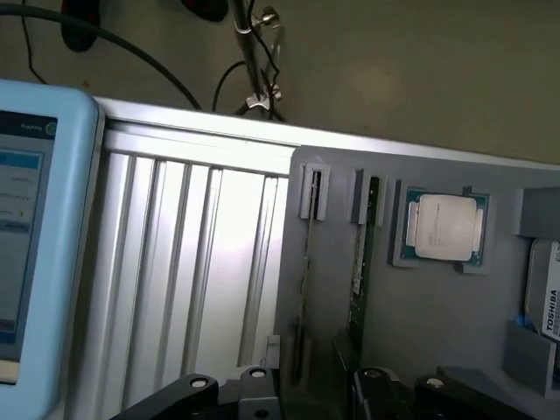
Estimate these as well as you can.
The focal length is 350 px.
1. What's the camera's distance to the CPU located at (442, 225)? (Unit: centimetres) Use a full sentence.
Relative to the camera, the CPU located at (442, 225) sits at a depth of 22.3 cm.
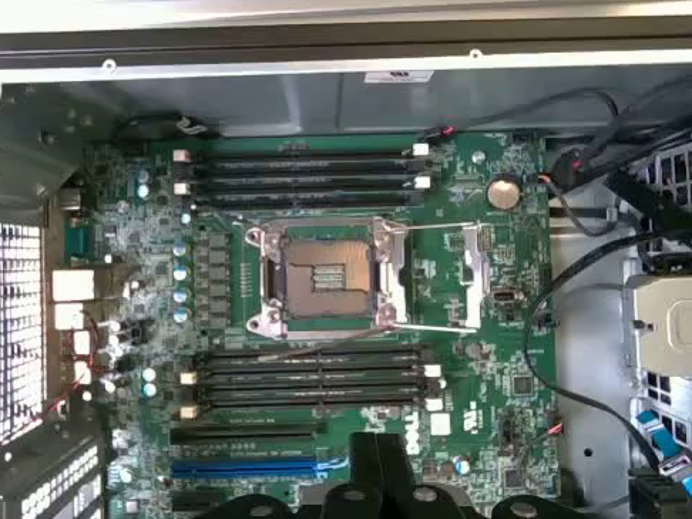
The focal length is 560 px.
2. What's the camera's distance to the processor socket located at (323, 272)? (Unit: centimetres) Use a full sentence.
Relative to the camera, the processor socket located at (323, 272) sits at a depth of 35.5 cm.
